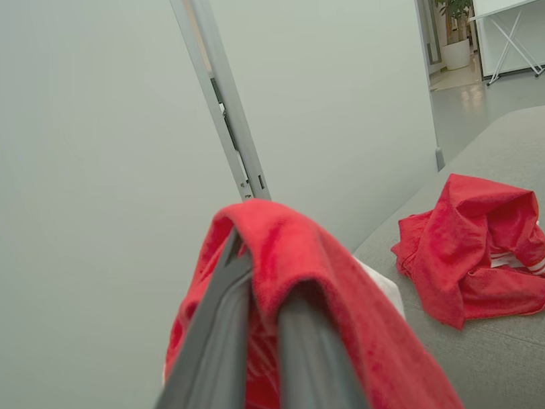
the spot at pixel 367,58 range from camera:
1.049m
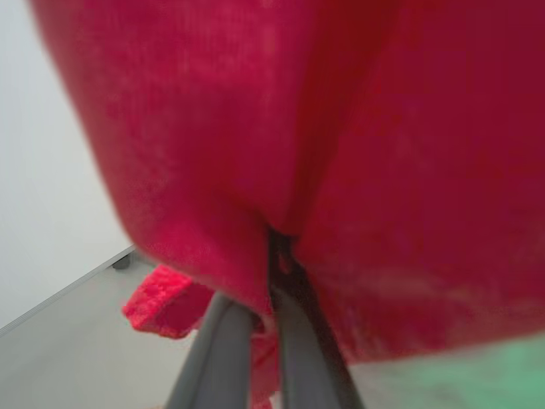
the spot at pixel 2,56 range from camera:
0.475m
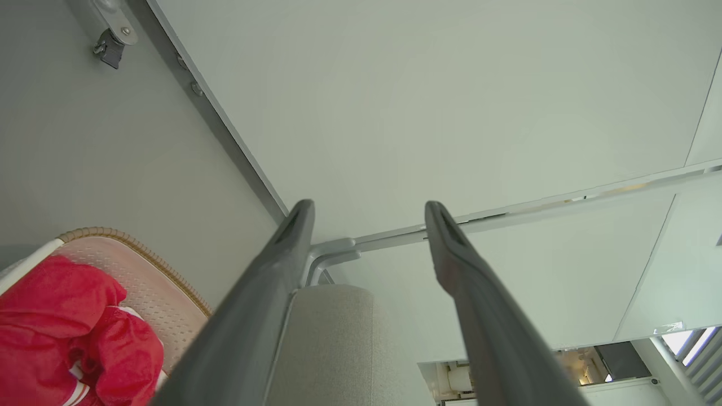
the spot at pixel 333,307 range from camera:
0.680m
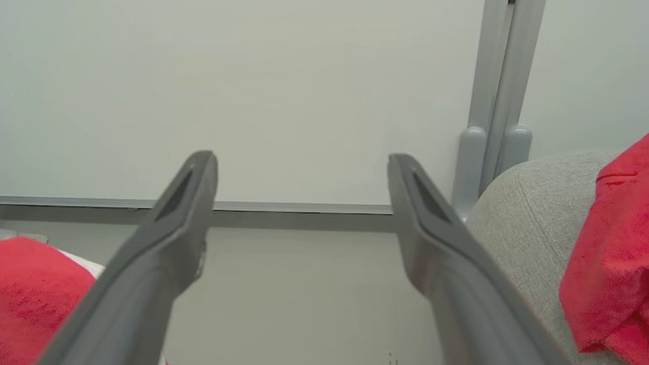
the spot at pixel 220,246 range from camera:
0.805m
